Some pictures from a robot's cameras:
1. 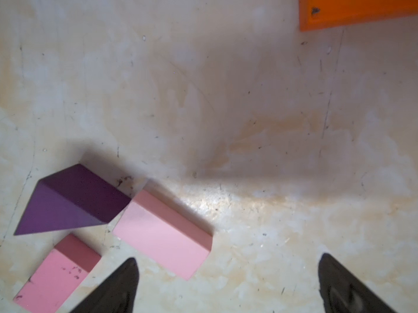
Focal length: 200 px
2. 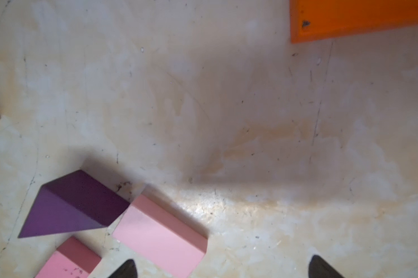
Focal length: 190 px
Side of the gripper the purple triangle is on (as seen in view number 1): left
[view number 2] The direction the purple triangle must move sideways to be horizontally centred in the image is right.
